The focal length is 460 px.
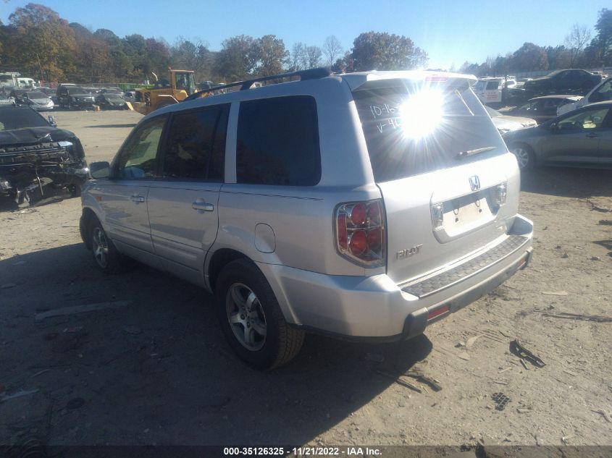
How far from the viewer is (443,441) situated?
2.63 metres

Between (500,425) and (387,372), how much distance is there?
2.74 ft

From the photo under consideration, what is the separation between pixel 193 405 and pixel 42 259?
14.0ft

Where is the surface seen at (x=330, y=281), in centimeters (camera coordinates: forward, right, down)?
(264, 14, 31)

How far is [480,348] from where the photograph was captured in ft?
11.7

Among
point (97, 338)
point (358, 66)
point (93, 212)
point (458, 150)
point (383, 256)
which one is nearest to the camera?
point (383, 256)

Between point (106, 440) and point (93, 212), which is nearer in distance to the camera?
point (106, 440)

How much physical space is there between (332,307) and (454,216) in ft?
3.40

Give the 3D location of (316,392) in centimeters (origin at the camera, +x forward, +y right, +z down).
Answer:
(315, 8, 113)

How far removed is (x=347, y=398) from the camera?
10.1 ft

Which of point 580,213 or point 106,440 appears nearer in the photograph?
point 106,440

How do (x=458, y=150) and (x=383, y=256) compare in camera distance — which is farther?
(x=458, y=150)

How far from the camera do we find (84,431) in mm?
2855

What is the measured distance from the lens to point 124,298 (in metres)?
4.86

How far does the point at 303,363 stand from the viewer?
350 cm

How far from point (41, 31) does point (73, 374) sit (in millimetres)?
80310

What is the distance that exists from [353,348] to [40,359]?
8.35 feet

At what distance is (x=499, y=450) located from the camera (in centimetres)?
256

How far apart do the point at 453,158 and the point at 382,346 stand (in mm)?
1595

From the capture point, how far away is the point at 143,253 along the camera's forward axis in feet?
15.2

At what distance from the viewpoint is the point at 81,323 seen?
4.32m

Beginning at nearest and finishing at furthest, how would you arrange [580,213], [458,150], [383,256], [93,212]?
1. [383,256]
2. [458,150]
3. [93,212]
4. [580,213]

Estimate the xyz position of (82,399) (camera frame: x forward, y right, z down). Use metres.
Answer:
(3.17, -1.56, 1.19)
